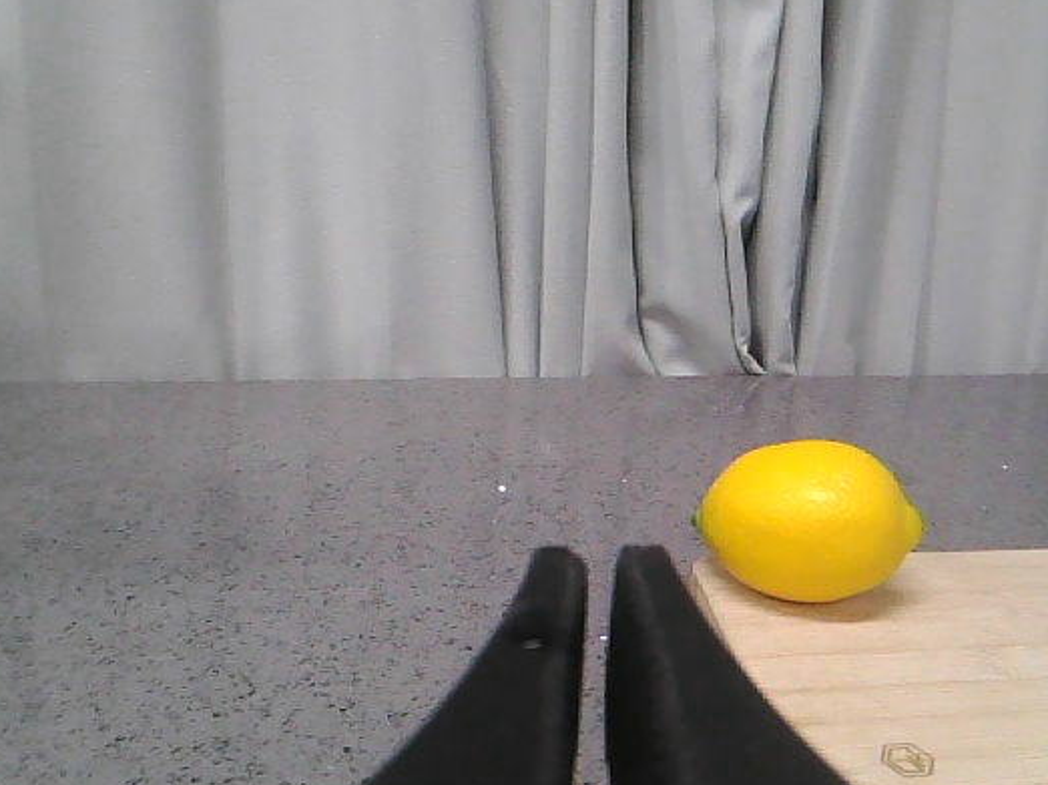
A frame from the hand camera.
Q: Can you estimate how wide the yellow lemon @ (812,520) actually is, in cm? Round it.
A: around 7cm
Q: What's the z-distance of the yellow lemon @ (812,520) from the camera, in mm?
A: around 388mm
